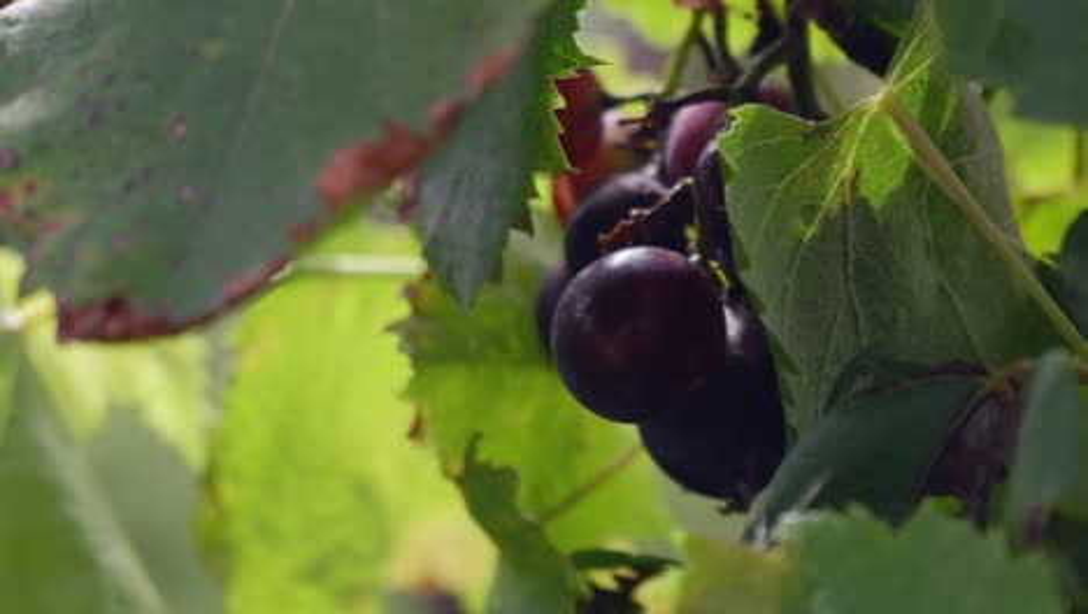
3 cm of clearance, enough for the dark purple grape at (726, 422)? Yes
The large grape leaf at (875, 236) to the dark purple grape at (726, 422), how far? Somewhere around 2.4 cm.
